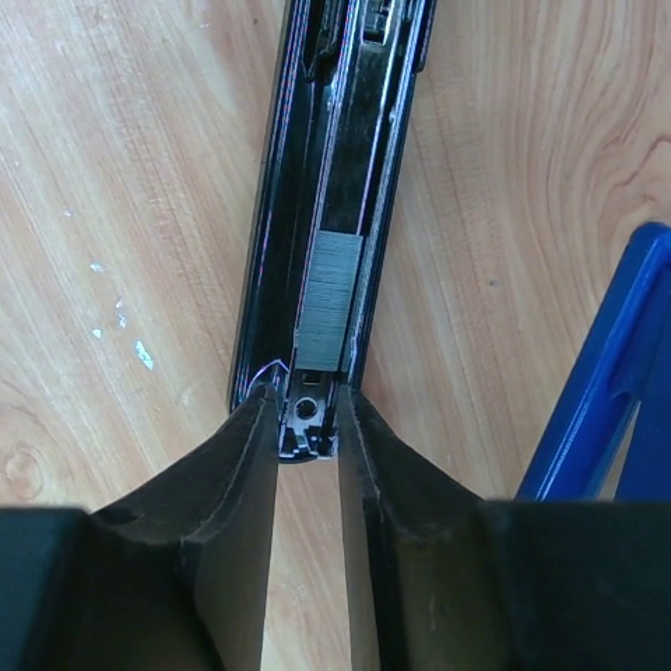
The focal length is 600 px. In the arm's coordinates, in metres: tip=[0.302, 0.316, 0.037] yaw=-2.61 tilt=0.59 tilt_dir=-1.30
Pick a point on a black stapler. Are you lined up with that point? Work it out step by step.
Black stapler: pixel (337, 140)
Spot straight below the gripper: (280, 389)
Gap right in the picture ≈ 0.016 m
Gap up in the picture ≈ 0.063 m
Picture right, in the arm's axes = (cos(yaw), sin(yaw)) = (cos(-2.61), sin(-2.61)) = (-0.862, -0.507)
Picture up, in the arm's axes = (-sin(yaw), cos(yaw)) = (0.507, -0.862)
Move = gap right × picture right + gap up × picture up = 0.016 × (-0.862, -0.507) + 0.063 × (0.507, -0.862) = (0.018, -0.062) m
New position = tip + move = (0.302, 0.316) + (0.018, -0.062) = (0.320, 0.254) m
Length of the move = √(0.018² + (-0.062)²) = 0.065 m
Lined up (within 0.02 m)? 0.065 ≥ 0.02, so no
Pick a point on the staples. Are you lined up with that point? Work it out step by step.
Staples: pixel (333, 301)
Spot straight below the gripper: (280, 389)
Gap right in the picture ≈ 0.015 m
Gap up in the picture ≈ 0.023 m
Picture right, in the arm's axes = (cos(yaw), sin(yaw)) = (cos(-2.61), sin(-2.61)) = (-0.862, -0.507)
Picture up, in the arm's axes = (-sin(yaw), cos(yaw)) = (0.507, -0.862)
Move = gap right × picture right + gap up × picture up = 0.015 × (-0.862, -0.507) + 0.023 × (0.507, -0.862) = (-0.001, -0.027) m
New position = tip + move = (0.302, 0.316) + (-0.001, -0.027) = (0.301, 0.289) m
Length of the move = √((-0.001)² + (-0.027)²) = 0.027 m
Lined up (within 0.02 m)? 0.027 ≥ 0.02, so no
